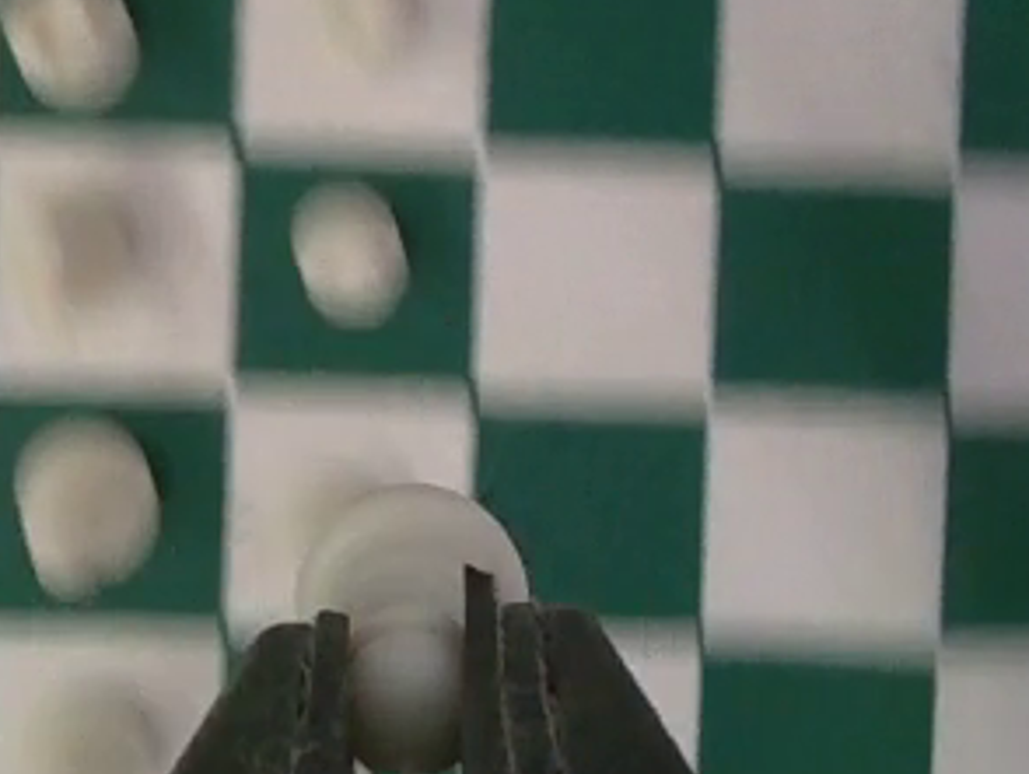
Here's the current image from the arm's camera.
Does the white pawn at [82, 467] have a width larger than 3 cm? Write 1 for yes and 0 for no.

0

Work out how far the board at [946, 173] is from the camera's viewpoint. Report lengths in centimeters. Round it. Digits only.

24

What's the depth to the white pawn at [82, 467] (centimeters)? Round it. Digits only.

22

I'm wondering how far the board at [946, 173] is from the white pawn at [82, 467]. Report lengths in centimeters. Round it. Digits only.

14

